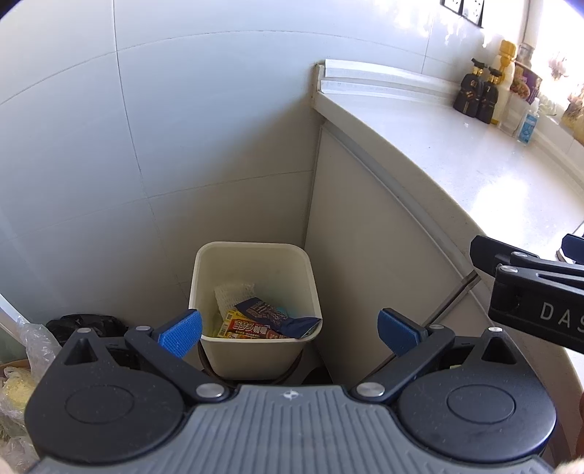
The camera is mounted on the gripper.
<question>Is the tiled wall at (110,146) out past 0.6 metres from the camera? (Y/N)
(Use absent if it's out of view.)</question>
<answer>N.</answer>
<question>Where in the image do you see a yellow-and-red packet, and how far from the camera (in meters)? (Use absent if it's out of view.)</question>
<answer>(252,330), 0.502 metres</answer>
<question>Find the distance between the dark blue wrapper and the camera. (Use absent if it's out of view.)</question>
<answer>The depth is 0.492 metres.</answer>
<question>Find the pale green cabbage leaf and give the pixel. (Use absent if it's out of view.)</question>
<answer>absent</answer>
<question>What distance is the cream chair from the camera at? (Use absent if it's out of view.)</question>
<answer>absent</answer>
